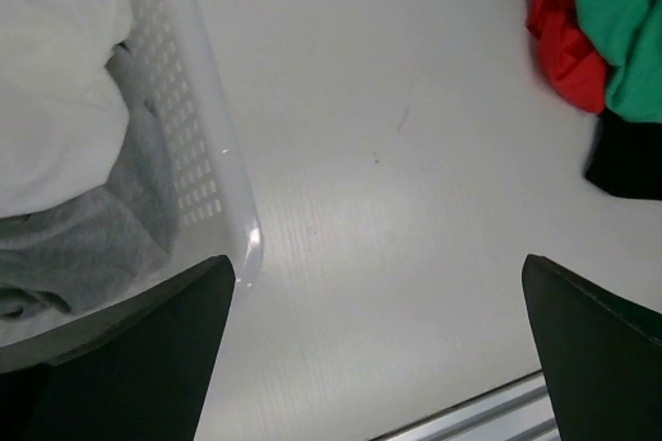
From the camera's view, to reach the white garment at (35, 60), which way must the white basket at (214, 148) travel horizontally?
Left
Taking the white basket at (214, 148) as the reference point, is the grey garment at (74, 238) to the right or to the left in the picture?
Left
To get to the white basket at (214, 148), what vertical direction in the photo does the white garment at (35, 60) need to move in?
Down
If the robot picked up the white basket at (214, 148) and carried it over to the grey garment at (74, 238), would it move up or down in the image?
Down
